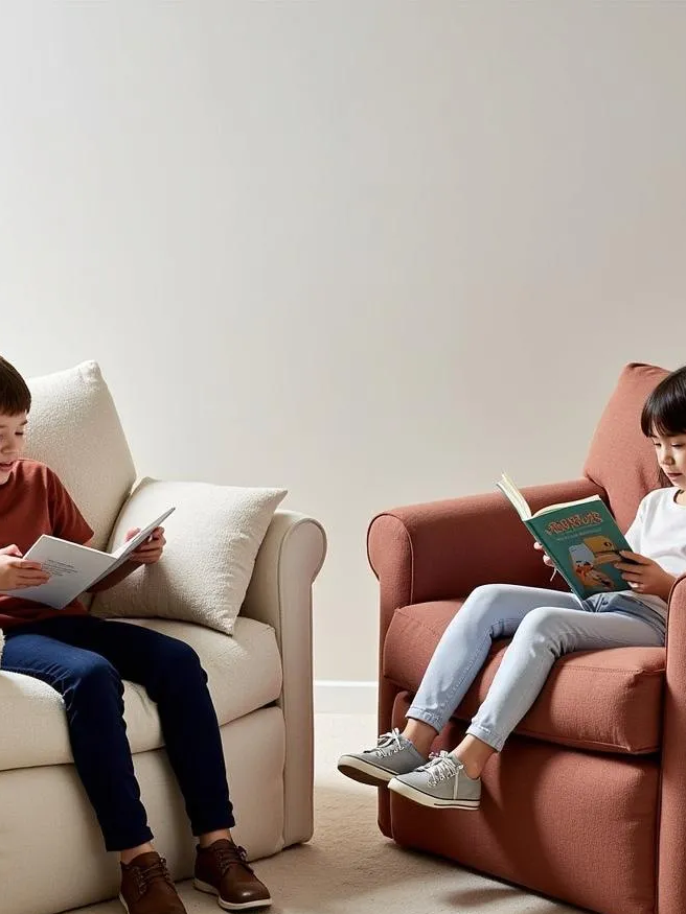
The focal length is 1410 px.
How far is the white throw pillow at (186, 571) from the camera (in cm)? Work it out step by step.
Opposite edges: (93, 611), (285, 490)
Actual size ≈ 42.6 cm
Size in pixels = sqrt((285 - 93)^2 + (611 - 490)^2) = 227 px
Depth = focal length * actual size / size in pixels = 1410 * 42.6 / 227 = 264.6 cm
